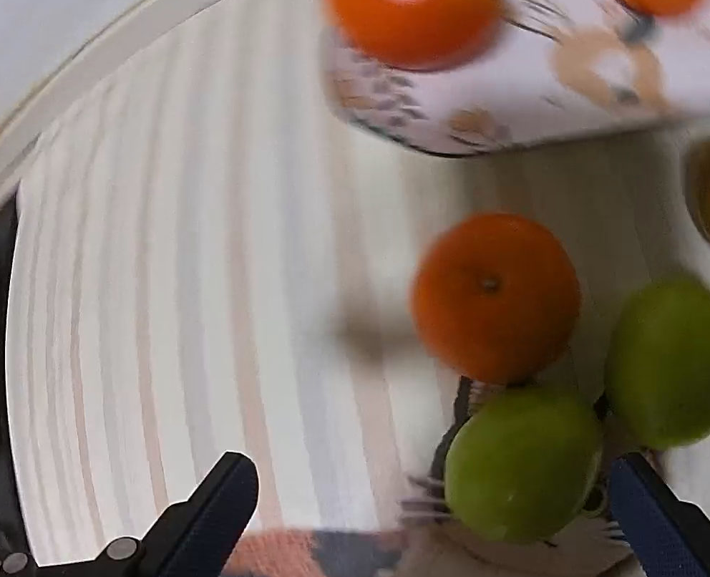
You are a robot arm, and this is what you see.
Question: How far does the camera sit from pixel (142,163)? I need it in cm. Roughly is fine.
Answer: approx. 29 centimeters

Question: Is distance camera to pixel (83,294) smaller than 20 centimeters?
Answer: no

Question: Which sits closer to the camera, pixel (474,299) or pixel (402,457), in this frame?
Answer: pixel (474,299)

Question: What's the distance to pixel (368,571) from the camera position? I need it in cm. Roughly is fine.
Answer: approx. 17 centimeters

